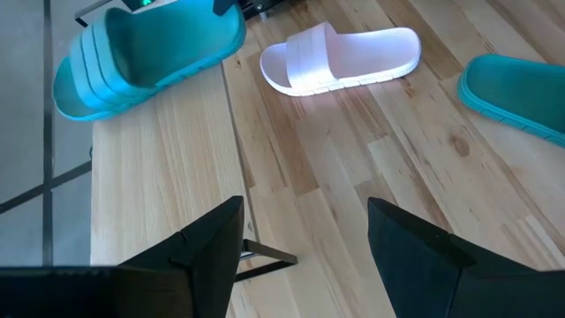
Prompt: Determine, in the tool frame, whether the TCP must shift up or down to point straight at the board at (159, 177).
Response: Down.

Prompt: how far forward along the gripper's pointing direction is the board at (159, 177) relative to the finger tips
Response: Approximately 20.3 centimetres.

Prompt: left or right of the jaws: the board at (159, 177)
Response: Left.

